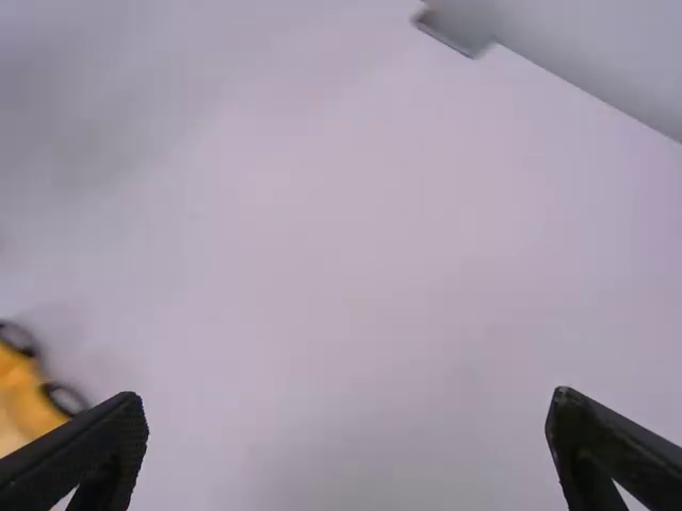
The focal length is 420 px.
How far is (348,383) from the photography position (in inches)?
8.80

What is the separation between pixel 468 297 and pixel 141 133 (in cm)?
24.3

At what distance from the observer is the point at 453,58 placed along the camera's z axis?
328mm

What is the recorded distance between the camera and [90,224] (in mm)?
258

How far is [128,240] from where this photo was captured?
0.25m

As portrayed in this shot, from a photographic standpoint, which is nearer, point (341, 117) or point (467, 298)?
point (467, 298)

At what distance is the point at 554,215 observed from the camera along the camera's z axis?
0.889 ft

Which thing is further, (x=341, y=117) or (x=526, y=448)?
(x=341, y=117)

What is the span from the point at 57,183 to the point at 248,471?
0.712ft

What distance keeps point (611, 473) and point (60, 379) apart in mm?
247

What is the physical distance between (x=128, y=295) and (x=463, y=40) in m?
0.31

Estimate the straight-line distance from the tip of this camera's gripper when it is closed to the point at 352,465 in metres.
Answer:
0.13

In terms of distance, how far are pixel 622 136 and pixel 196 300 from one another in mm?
315

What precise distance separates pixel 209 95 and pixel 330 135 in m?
0.10

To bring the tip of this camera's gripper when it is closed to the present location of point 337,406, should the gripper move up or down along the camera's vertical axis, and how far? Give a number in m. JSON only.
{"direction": "down", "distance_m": 0.042}

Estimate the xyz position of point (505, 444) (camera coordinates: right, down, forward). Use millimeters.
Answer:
(84, 95, 214)

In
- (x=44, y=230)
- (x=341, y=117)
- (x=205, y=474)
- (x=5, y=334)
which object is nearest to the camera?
(x=205, y=474)

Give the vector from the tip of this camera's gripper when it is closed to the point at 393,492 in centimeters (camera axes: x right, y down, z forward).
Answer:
(2.4, 7.9, 10.8)

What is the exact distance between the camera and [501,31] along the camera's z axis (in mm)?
343

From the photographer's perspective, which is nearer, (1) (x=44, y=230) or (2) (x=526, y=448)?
(2) (x=526, y=448)

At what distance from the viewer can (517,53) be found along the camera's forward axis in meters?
0.35

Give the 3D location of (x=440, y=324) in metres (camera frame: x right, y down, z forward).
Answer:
(0.056, 0.036, 0.239)

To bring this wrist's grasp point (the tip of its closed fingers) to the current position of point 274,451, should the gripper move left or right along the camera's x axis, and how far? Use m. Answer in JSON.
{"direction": "left", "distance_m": 0.035}

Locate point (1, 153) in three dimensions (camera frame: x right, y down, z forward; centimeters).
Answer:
(-22.8, -7.1, 27.7)

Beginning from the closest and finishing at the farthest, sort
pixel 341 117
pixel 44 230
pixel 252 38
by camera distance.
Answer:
pixel 44 230 < pixel 341 117 < pixel 252 38

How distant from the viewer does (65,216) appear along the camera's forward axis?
0.26 meters

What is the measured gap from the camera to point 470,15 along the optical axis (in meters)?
0.35
